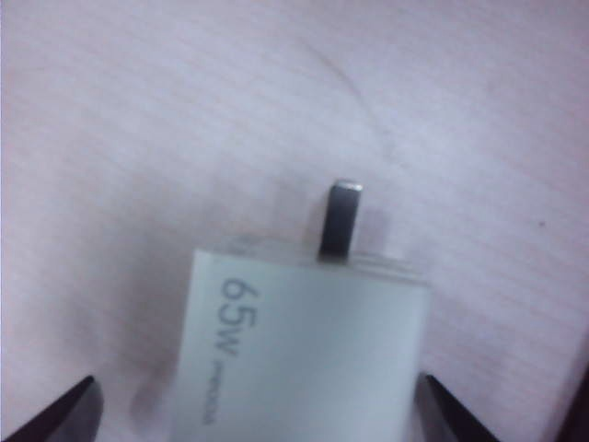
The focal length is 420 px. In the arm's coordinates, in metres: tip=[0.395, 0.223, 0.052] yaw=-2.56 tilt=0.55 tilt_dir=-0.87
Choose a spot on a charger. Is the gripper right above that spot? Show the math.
Charger: pixel (305, 350)
Where the gripper would land: (260, 382)
Error right in the picture ≈ 0.012 m
Error up in the picture ≈ 0.018 m
Picture right, in the arm's axes = (cos(yaw), sin(yaw)) = (cos(-2.56), sin(-2.56)) = (-0.836, -0.549)
Picture up, in the arm's axes = (-sin(yaw), cos(yaw)) = (0.549, -0.836)
Move = error right × picture right + error up × picture up = 0.012 × (-0.836, -0.549) + 0.018 × (0.549, -0.836) = (0.000, -0.022) m
Target = tip + move = (0.395, 0.223) + (0.000, -0.022) = (0.395, 0.201) m
Length of the move = √(0.000² + (-0.022)²) = 0.022 m
Lined up (within 0.02 m)? 0.022 ≥ 0.02, so no
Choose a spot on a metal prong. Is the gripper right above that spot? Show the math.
Metal prong: pixel (340, 217)
Where the gripper would land: (260, 382)
Error right in the picture ≈ 0.017 m
Error up in the picture ≈ 0.039 m
Picture right, in the arm's axes = (cos(yaw), sin(yaw)) = (cos(-2.56), sin(-2.56)) = (-0.836, -0.549)
Picture up, in the arm's axes = (-sin(yaw), cos(yaw)) = (0.549, -0.836)
Move = error right × picture right + error up × picture up = 0.017 × (-0.836, -0.549) + 0.039 × (0.549, -0.836) = (0.007, -0.042) m
Target = tip + move = (0.395, 0.223) + (0.007, -0.042) = (0.402, 0.181) m
Length of the move = √(0.007² + (-0.042)²) = 0.043 m
Lined up (within 0.02 m)? 0.043 ≥ 0.02, so no
